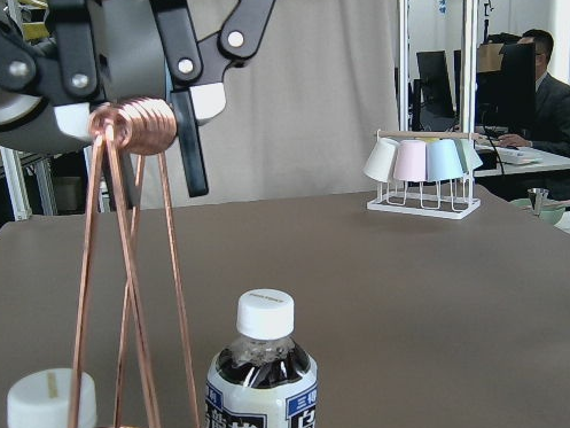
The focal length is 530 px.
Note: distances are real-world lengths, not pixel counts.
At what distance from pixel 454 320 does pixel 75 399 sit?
613mm

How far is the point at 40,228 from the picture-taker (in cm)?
127.7

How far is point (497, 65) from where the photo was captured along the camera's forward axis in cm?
209.9

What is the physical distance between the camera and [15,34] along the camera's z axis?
0.560 feet

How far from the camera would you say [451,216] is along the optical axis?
112.9cm

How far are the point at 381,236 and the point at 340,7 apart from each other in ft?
3.72

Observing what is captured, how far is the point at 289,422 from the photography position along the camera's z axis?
269 millimetres

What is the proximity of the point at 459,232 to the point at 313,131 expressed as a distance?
101.5 cm

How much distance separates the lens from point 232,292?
2.747 feet

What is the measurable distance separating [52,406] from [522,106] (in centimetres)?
214.2

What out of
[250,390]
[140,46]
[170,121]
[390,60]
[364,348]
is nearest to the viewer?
[170,121]

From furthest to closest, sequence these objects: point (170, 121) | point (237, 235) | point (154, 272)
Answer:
point (237, 235)
point (154, 272)
point (170, 121)

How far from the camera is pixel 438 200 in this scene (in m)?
1.20

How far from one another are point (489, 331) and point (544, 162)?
5.603 feet

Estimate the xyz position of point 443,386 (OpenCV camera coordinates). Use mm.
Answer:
(167, 182, 553)

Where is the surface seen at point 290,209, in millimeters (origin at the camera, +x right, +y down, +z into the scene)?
(14, -11, 1296)

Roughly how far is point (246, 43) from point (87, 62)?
0.05 m

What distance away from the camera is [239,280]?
87.7cm

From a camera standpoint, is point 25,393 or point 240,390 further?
point 240,390

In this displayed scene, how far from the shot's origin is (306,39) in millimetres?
1908

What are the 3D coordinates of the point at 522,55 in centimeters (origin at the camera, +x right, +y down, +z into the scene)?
(89.0, -59.4, 197.6)

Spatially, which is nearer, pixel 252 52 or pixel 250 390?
pixel 252 52

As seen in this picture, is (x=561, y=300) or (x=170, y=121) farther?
(x=561, y=300)
